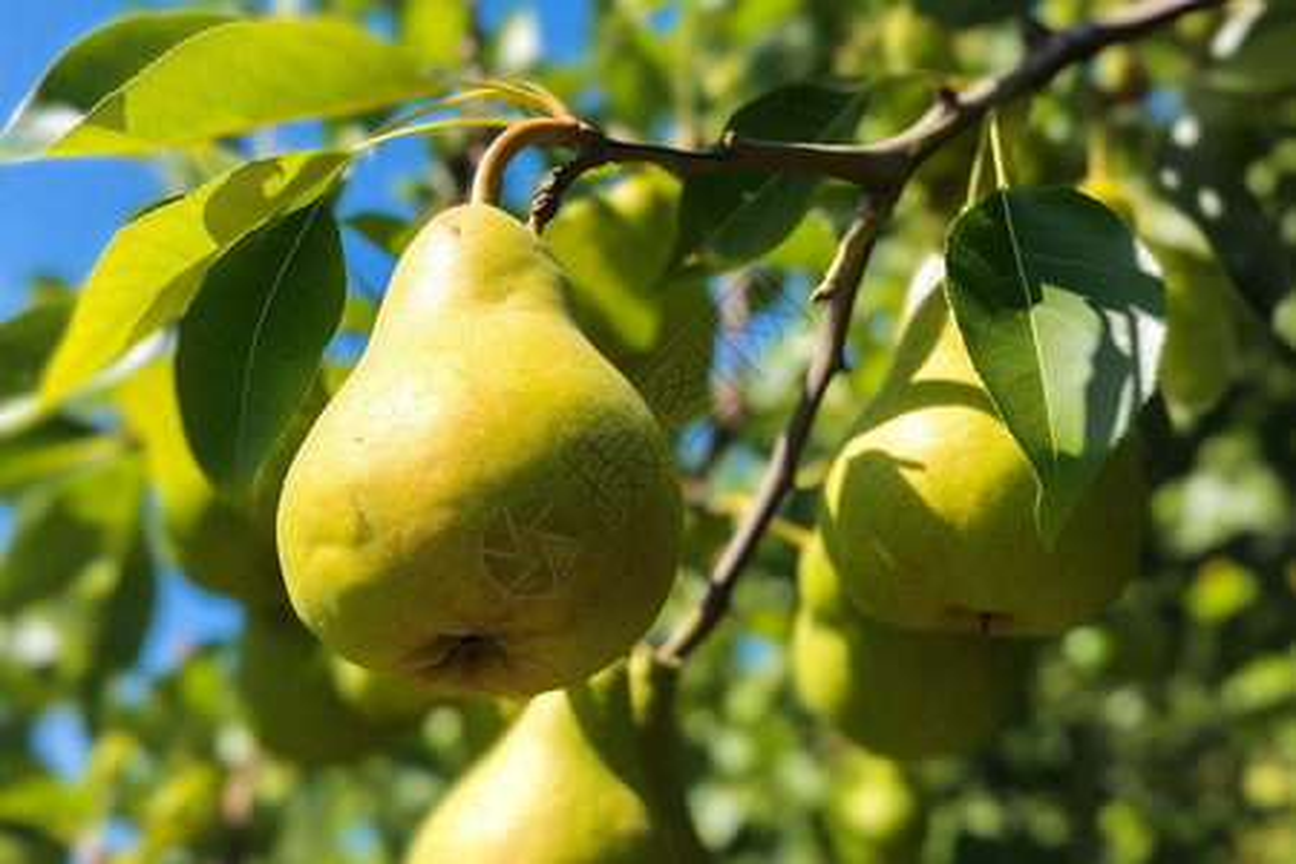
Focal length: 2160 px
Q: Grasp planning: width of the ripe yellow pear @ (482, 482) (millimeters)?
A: 81 millimeters
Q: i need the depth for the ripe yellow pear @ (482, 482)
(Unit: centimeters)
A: 35.2 centimeters
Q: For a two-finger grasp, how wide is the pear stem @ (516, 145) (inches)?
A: 0.2 inches
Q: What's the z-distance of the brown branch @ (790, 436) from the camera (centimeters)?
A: 45.6 centimeters
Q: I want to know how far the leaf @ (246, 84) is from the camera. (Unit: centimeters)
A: 42.1 centimeters
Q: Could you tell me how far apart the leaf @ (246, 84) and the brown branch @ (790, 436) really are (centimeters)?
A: 13.3 centimeters
